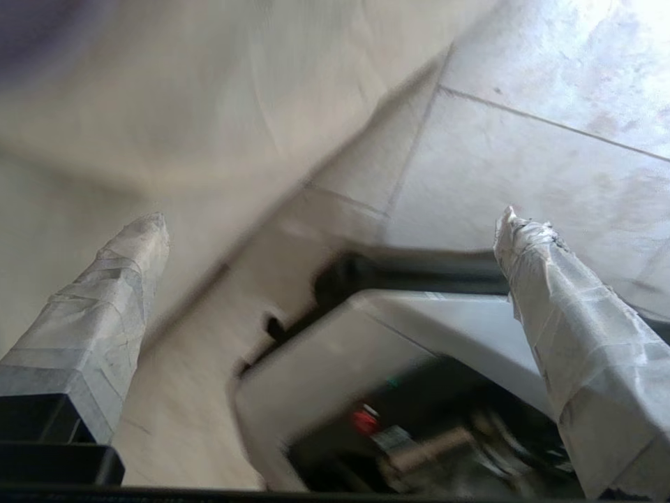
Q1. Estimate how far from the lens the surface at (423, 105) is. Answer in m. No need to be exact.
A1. 0.59 metres.

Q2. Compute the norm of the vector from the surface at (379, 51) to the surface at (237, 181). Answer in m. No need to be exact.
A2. 0.09 metres.

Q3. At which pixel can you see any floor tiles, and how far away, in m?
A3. (548, 140), 0.57 metres

